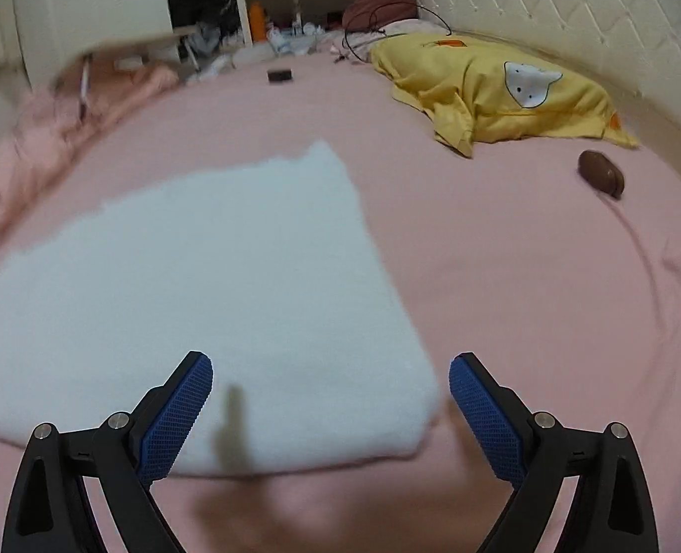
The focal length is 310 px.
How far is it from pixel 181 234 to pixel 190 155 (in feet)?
0.79

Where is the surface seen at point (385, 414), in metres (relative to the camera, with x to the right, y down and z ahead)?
(0.020, 0.061, 0.125)

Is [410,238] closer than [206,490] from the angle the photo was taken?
No

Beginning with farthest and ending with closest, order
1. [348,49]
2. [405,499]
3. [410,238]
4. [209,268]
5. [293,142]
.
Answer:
1. [348,49]
2. [293,142]
3. [410,238]
4. [209,268]
5. [405,499]

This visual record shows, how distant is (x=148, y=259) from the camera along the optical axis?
8.88 inches

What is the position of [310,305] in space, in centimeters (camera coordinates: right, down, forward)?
(-1.7, 1.6, 17.4)

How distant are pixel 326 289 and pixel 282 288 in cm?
2.8

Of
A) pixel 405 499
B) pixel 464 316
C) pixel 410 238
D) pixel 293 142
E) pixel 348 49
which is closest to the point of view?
pixel 405 499

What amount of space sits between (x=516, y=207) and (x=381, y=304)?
17.9cm

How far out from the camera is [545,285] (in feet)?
0.60

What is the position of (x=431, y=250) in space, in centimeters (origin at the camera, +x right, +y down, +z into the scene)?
(6.8, -1.9, 22.1)

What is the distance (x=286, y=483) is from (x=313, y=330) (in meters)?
0.08

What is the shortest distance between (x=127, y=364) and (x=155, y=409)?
0.12 meters

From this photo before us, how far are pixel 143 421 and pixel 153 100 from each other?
122.5 centimetres

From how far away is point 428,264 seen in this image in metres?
0.21

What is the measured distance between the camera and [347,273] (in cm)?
18.6

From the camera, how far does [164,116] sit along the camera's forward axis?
2.086 feet

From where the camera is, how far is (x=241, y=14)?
98.9 centimetres

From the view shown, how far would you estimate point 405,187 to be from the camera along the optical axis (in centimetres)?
28.2

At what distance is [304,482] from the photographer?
12.1 centimetres

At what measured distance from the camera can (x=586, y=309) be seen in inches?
6.44

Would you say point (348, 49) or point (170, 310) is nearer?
point (170, 310)

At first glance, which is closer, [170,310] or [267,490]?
[267,490]
